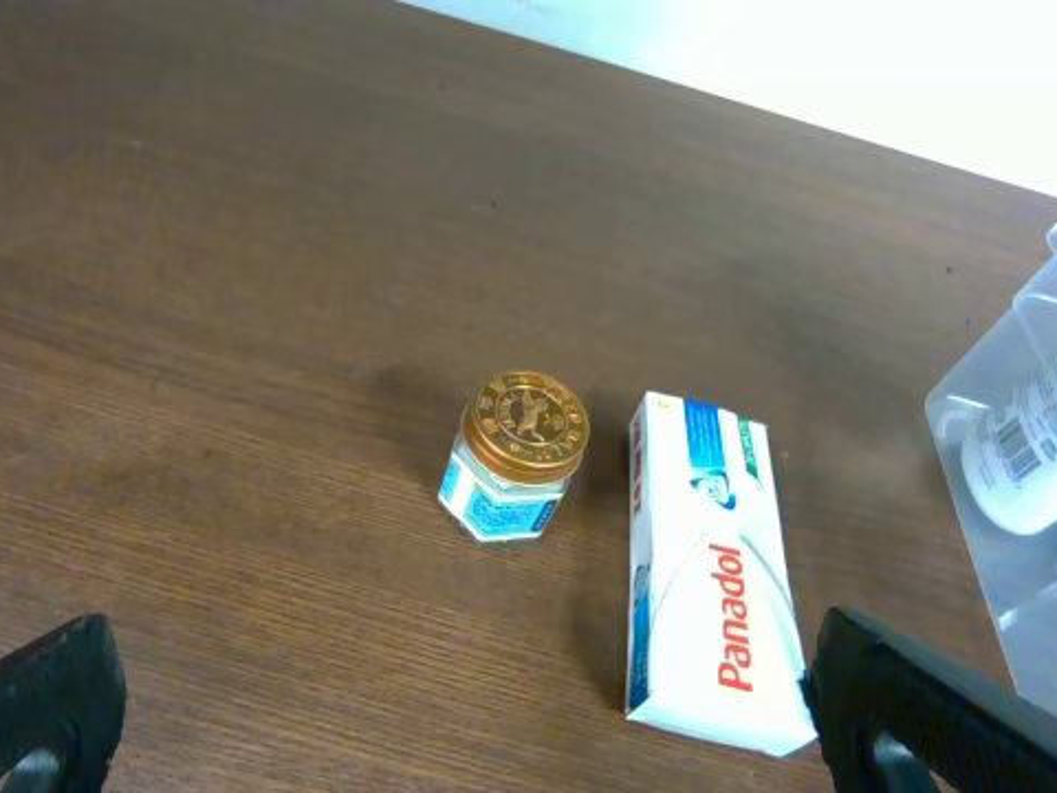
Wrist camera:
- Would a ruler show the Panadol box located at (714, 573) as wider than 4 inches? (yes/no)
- No.
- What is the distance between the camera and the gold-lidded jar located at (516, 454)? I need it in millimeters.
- About 217 millimeters.
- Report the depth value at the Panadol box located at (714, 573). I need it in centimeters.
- About 23 centimeters.
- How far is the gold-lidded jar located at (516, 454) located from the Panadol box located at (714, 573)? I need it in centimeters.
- About 8 centimeters.
